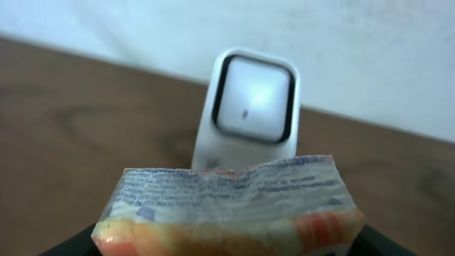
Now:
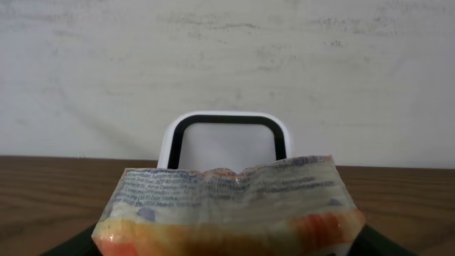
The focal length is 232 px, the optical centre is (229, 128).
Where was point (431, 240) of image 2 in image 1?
[363, 165]
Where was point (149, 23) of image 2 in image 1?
out of view
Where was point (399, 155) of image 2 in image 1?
[366, 110]
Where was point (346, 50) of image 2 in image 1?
[355, 24]
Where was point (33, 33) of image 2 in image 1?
out of view
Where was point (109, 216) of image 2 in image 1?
on the gripper
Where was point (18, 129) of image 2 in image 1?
[75, 27]
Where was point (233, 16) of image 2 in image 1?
out of view
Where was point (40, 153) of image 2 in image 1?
[88, 52]
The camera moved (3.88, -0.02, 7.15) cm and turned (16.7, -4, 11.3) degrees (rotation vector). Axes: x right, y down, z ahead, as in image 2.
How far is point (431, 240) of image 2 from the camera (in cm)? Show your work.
Match in image 1: (363, 165)
Lens distortion: small
Without the rotation = (363, 165) rotated by (-16.7, 4, -11.3) degrees = (410, 209)
Parallax in y = 209 - 240 = -31 px
Pixels from centre = 209 - 128 = 81 px
Depth = (focal length * move down - pixels from centre * move ahead) / parallax = (232 * (-0.02) - 81 * 7.15) / (-31) = (-4.64 - 579.15) / (-31) = -583.79 / (-31) = 18.8 cm
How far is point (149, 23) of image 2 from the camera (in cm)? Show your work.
Match in image 1: out of view, so can't triangulate
Depth ≈ 16.9 cm
